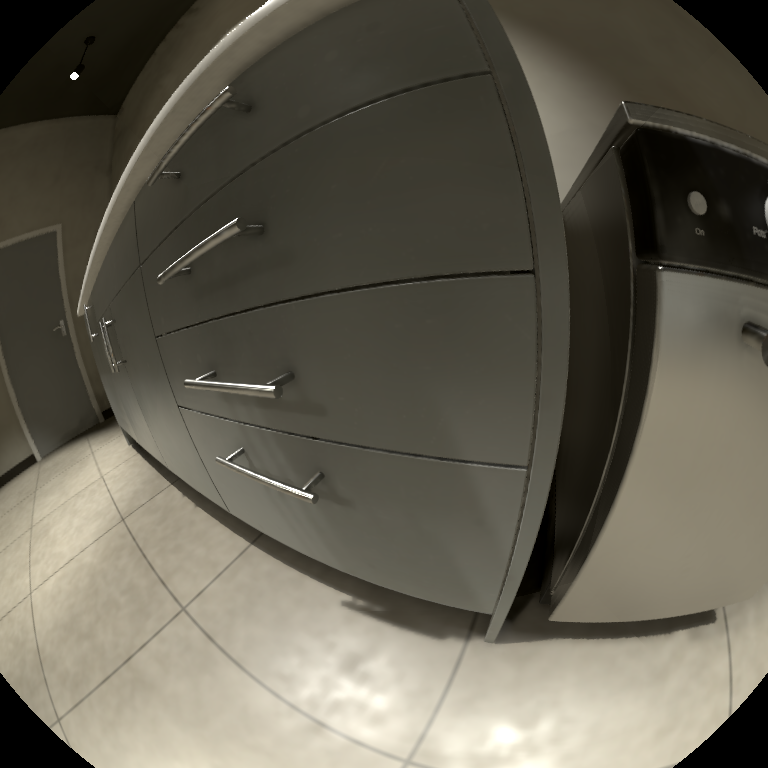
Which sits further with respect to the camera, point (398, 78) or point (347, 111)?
point (347, 111)

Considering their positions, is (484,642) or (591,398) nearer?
(591,398)

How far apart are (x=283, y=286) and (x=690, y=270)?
328 millimetres

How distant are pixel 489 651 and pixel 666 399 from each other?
507 millimetres

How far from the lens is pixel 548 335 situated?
16.1 cm

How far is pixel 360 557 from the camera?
373 mm

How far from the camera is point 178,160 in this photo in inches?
9.46

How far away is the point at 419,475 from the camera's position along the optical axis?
25.4 cm

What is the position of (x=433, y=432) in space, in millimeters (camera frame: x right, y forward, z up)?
(40, 229, -39)

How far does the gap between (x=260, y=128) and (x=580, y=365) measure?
0.546 metres

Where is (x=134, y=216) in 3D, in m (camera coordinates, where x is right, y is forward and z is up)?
(-0.481, 0.342, 0.323)

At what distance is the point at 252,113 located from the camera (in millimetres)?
176

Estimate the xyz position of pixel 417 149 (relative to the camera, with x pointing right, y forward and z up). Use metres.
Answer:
(0.022, 0.146, 0.155)

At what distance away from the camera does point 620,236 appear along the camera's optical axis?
0.171m

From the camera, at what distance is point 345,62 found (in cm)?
12.6

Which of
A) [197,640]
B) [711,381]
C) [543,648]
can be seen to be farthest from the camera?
[197,640]

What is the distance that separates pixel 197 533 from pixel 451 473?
0.881 metres

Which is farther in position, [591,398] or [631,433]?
[591,398]

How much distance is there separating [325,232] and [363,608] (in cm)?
64.3

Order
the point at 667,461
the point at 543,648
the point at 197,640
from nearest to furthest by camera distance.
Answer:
the point at 667,461, the point at 543,648, the point at 197,640

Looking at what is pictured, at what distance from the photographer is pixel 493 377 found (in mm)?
189

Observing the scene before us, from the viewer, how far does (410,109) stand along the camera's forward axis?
133 mm

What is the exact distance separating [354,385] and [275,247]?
0.473 feet
